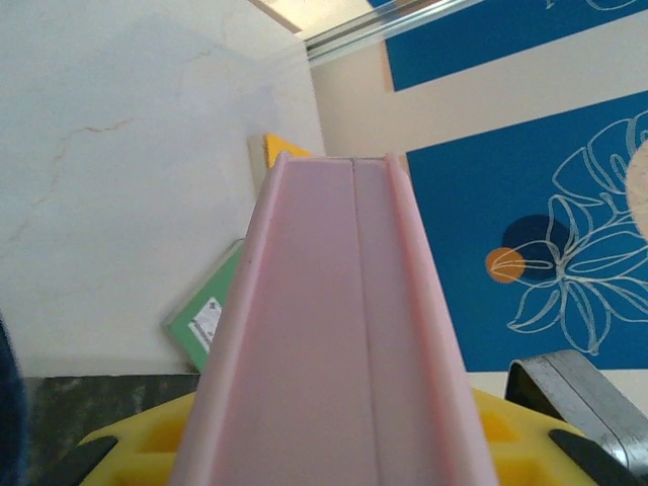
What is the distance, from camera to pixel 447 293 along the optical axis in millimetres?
727

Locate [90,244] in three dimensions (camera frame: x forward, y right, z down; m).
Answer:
(0.303, -0.180, 0.003)

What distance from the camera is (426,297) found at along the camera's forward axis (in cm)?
6.4

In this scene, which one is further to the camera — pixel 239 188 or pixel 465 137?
pixel 465 137

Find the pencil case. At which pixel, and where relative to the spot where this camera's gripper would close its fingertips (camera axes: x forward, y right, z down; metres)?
(339, 335), offset (-0.034, 0.001, -0.021)

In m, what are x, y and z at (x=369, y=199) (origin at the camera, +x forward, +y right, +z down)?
(0.087, 0.010, -0.009)

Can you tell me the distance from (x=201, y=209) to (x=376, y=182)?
354 millimetres

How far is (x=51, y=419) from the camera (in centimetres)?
24.4

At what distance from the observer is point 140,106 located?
1.200ft

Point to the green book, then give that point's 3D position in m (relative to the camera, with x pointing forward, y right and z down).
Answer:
[208, 319], at (0.380, -0.112, 0.075)

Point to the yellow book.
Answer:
[276, 149]

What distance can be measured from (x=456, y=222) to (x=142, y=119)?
0.53m

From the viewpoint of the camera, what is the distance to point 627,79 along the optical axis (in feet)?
1.91

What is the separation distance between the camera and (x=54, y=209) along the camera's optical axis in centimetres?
28.3

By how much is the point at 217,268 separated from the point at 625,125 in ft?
2.04

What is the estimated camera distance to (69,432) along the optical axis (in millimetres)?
252

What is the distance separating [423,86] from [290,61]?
0.24 metres

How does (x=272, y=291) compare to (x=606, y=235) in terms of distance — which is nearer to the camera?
(x=272, y=291)

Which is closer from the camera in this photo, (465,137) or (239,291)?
(239,291)

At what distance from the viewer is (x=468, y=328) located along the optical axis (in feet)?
2.36
